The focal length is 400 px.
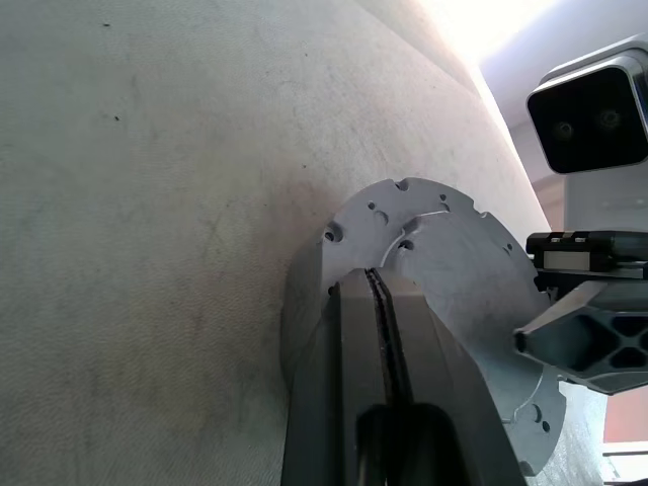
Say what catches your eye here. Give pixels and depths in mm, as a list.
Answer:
- pale table (152, 201): 116 mm
- motor housing (462, 258): 133 mm

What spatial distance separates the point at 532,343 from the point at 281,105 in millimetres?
143

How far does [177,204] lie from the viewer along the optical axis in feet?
0.400

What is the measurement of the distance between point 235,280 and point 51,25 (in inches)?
3.60

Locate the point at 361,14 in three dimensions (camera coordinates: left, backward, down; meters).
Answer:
(-0.031, -0.346, -0.203)

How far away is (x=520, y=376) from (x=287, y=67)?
0.175m

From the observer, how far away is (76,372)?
8.5 centimetres

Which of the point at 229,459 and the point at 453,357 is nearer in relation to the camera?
the point at 453,357

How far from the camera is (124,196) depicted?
0.359ft

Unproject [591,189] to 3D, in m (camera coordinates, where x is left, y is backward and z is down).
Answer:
(-0.107, -0.159, -0.022)

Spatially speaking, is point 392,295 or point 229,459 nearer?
point 392,295

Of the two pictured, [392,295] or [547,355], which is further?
[547,355]

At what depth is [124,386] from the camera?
9.1cm

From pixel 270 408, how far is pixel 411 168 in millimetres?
208

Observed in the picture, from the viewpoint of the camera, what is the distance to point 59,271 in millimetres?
90

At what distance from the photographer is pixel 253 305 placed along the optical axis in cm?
12.8

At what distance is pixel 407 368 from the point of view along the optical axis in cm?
6.2

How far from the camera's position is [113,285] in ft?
0.323
